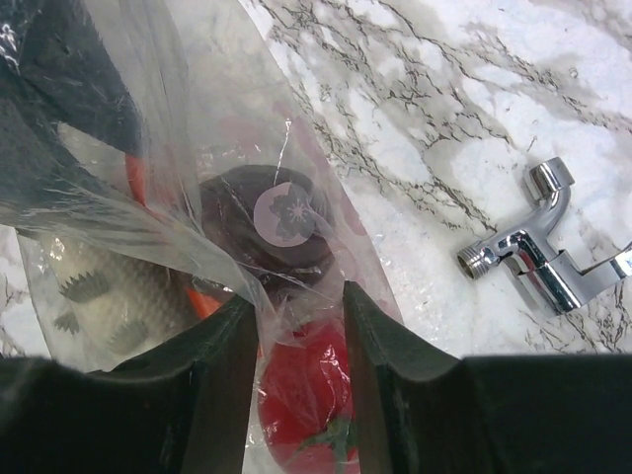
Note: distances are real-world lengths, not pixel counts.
Q1. dist the spot at (598, 114) to the spot at (27, 169)?
A1. The distance is about 299 mm.

Q2. Say which is nearer to the lens: the spot at (598, 114) or the spot at (91, 441).
A2. The spot at (91, 441), it seems.

Q3. distance from camera to the spot at (327, 25)?
A3. Its depth is about 252 mm.

